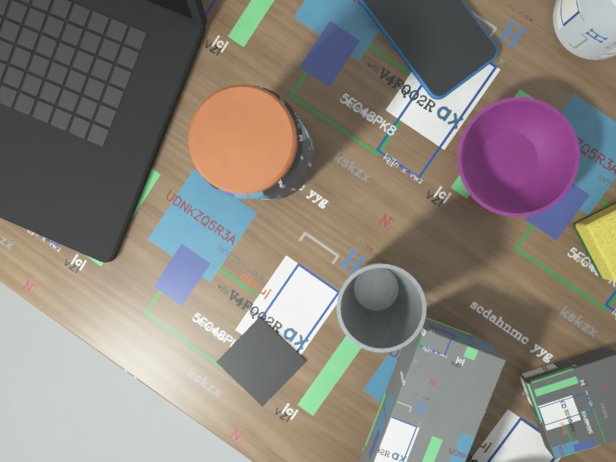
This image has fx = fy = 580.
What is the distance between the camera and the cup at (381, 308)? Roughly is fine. 21 inches.
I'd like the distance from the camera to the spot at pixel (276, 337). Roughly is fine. 21 inches.
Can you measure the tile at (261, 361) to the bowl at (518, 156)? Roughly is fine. 12 inches.
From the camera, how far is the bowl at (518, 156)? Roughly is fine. 20 inches.
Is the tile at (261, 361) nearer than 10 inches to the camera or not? No.
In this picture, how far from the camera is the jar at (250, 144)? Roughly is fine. 15 inches.
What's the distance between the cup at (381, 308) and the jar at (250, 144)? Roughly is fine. 9 inches.
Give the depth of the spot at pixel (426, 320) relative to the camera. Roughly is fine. 20 inches.
